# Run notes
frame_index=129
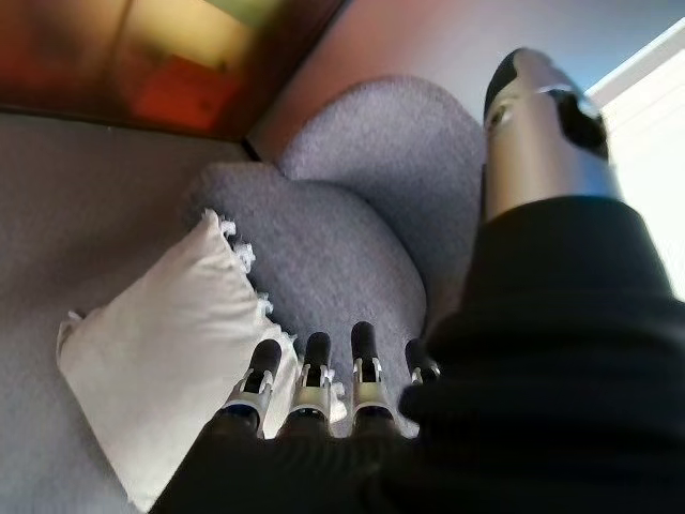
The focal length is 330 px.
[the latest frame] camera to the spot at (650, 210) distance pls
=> 136.7 centimeters.
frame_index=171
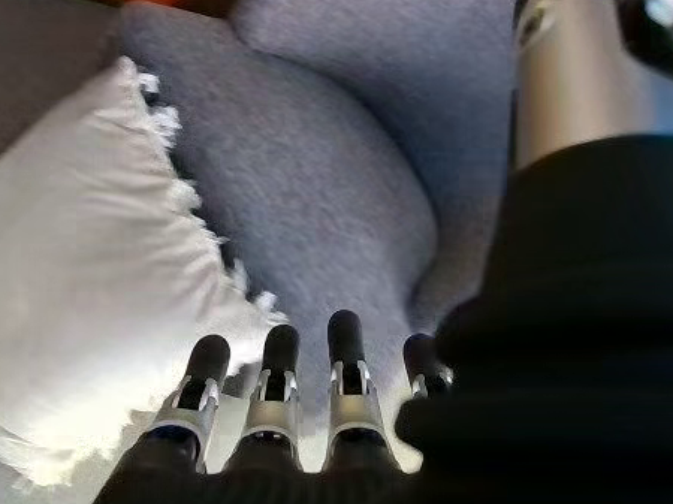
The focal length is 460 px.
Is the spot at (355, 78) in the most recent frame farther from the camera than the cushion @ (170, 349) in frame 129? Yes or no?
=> Yes.
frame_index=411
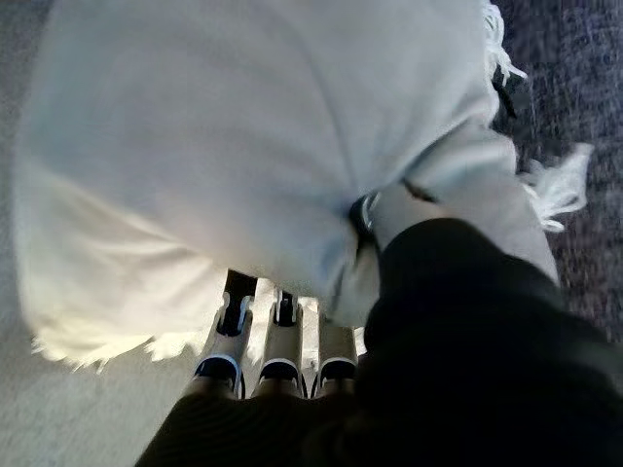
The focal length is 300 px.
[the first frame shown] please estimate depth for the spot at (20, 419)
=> 49.2 centimeters.
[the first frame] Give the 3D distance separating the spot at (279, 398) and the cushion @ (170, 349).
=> 17.0 centimeters.
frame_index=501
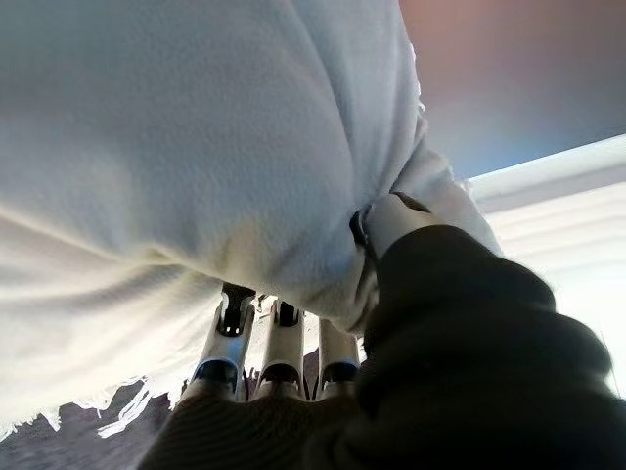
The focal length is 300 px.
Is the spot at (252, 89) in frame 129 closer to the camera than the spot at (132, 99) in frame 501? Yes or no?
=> No.
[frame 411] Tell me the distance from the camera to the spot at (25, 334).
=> 27.2 centimeters.
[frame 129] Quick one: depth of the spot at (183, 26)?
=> 84.1 centimeters.
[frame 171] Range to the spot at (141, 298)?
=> 46.8 centimeters.
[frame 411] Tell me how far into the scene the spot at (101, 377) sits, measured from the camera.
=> 29.7 centimeters.
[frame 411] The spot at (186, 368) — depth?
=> 34.1 centimeters.
